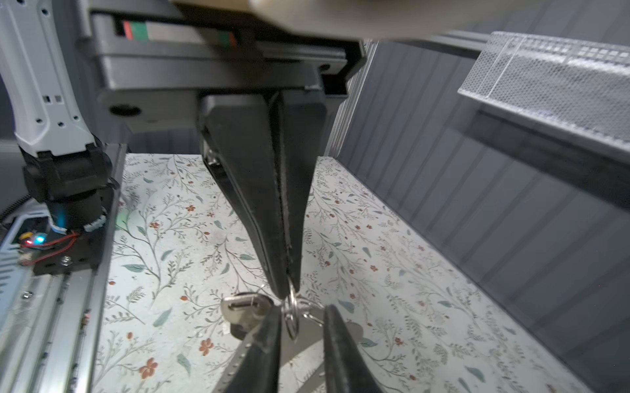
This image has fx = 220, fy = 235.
1. What distance separates the silver key seen at (243, 306) from point (160, 252)? No need to be exact.
36 cm.
2. Camera-to-point (325, 231) range? No need to be exact.
55 cm.
3. Find the distance between the silver key seen at (243, 306) and the camera. No need to be exact.
11 cm.
4. Is the camera more than 72 cm away from point (160, 252)? True or false?
False.
5. depth of point (144, 70)
No need to be exact.
6 cm.
6. Which sits closer to the camera, point (135, 277) or point (63, 95), in this frame?
Point (63, 95).
7. Does point (221, 228) fall at a range of less than 90 cm from the camera? True or false?
True.
